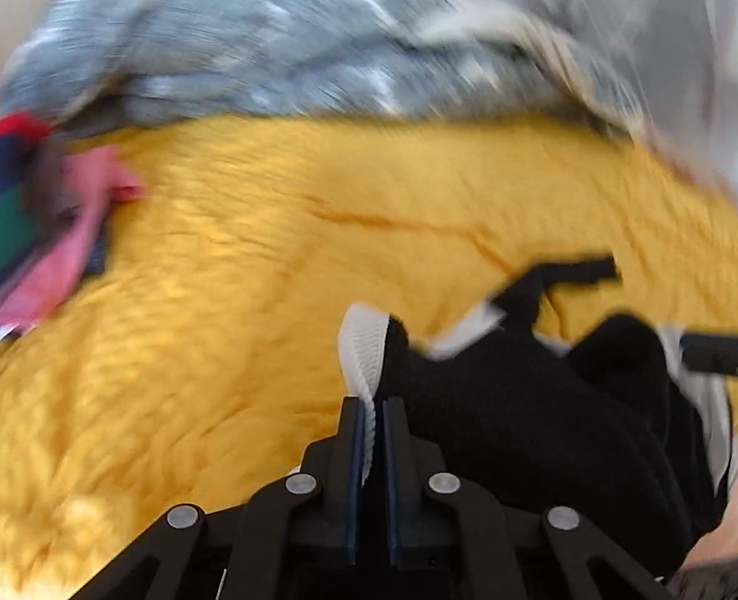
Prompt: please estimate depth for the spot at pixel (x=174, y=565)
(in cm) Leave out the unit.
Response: 5.1

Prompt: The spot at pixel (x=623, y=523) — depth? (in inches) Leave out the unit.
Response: 4.8

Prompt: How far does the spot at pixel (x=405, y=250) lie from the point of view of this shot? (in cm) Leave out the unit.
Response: 33.9

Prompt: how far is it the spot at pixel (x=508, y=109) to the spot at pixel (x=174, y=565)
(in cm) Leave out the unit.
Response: 72.2

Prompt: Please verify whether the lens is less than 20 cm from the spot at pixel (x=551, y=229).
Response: no

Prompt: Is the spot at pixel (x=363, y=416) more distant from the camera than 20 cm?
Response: no

